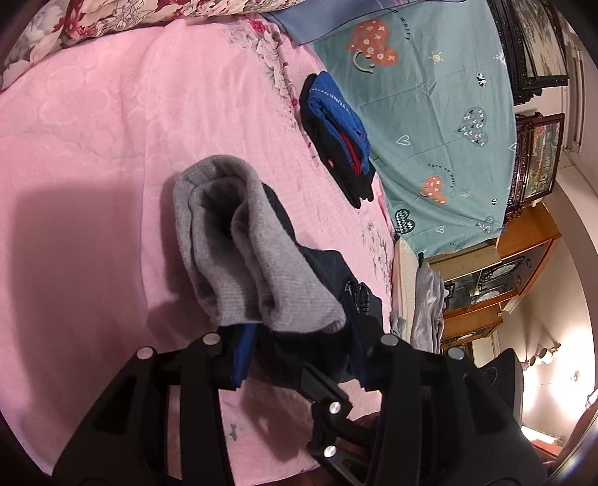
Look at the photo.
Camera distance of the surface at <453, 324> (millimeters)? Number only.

2029

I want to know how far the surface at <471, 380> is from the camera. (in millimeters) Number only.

49

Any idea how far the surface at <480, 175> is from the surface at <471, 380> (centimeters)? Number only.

98.6

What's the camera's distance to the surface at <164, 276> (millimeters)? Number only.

121

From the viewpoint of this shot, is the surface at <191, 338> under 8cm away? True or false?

false

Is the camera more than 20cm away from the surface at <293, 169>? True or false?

true

